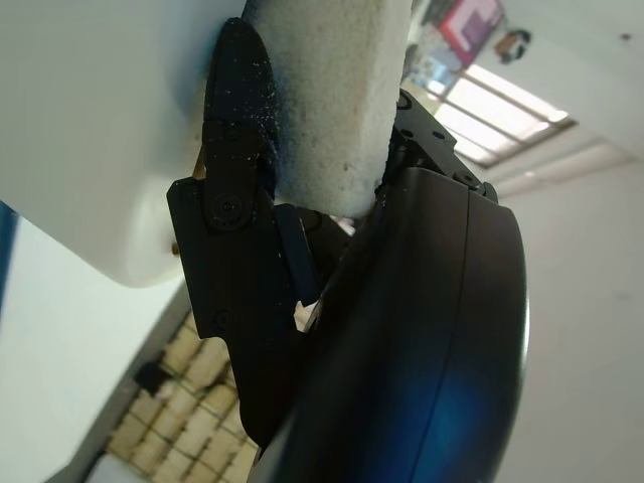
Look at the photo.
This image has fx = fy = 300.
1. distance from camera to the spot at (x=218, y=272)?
approximately 7.6 centimetres
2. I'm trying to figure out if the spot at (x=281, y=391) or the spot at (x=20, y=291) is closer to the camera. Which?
the spot at (x=281, y=391)
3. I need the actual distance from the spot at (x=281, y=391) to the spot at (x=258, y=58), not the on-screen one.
approximately 8.7 centimetres
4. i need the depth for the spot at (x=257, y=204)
approximately 7.8 centimetres
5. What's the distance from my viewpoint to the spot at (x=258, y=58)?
approximately 8.3 centimetres
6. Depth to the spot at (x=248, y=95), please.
approximately 8.1 centimetres
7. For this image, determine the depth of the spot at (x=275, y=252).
approximately 7.7 centimetres
